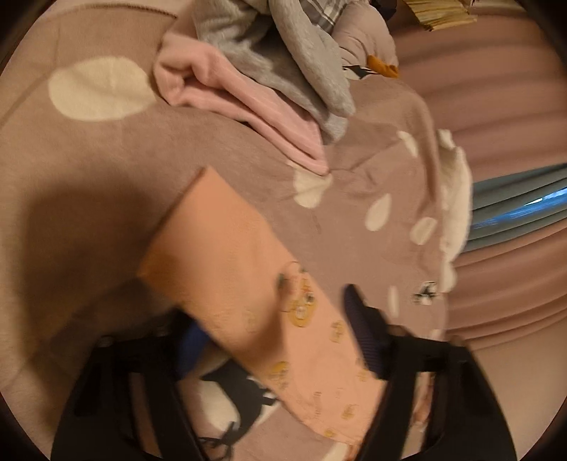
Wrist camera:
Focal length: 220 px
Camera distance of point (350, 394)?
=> 0.191 m
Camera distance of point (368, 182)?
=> 0.273 m
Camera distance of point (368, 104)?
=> 0.311 m
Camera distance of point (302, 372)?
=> 0.139 m
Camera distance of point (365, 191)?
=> 0.266 m
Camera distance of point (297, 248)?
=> 0.161 m
